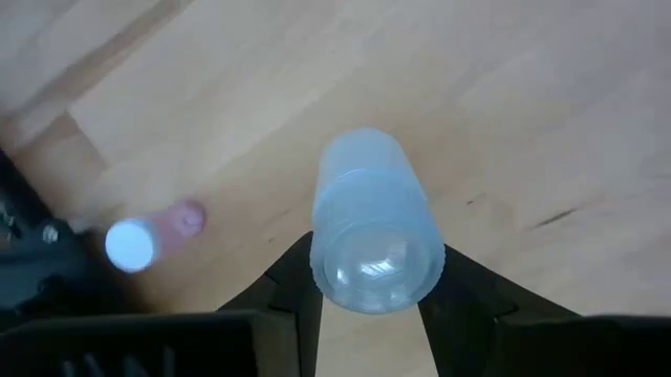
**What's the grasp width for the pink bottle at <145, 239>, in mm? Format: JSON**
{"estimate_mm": 24}

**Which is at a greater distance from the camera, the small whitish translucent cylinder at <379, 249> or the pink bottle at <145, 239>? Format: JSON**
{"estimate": "pink bottle"}

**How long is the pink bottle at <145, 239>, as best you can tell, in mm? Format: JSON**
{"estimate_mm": 68}

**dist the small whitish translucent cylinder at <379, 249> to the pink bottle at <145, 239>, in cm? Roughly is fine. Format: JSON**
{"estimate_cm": 15}

